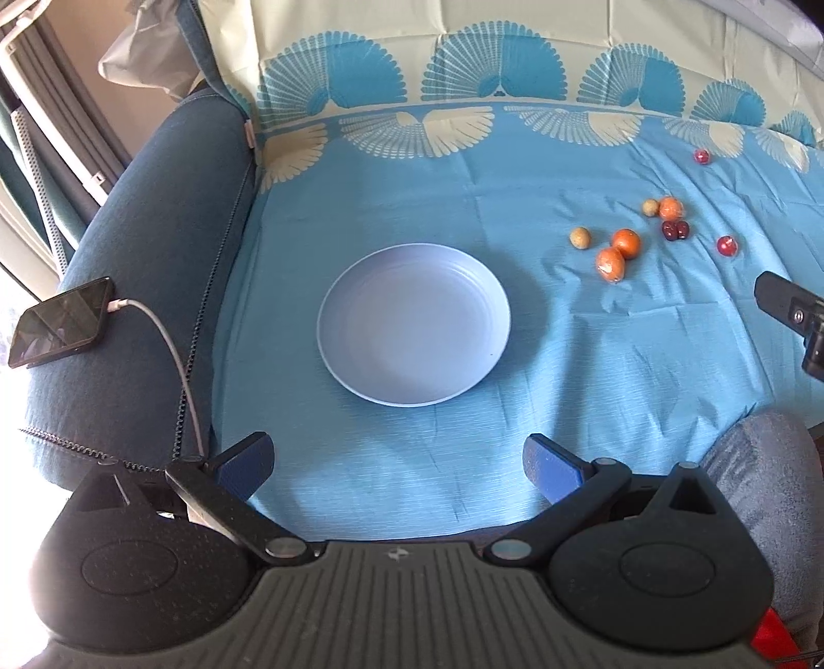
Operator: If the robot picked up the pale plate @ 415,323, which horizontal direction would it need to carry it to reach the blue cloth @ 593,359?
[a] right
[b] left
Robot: a
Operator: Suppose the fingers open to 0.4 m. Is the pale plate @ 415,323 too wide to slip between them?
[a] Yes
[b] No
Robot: b
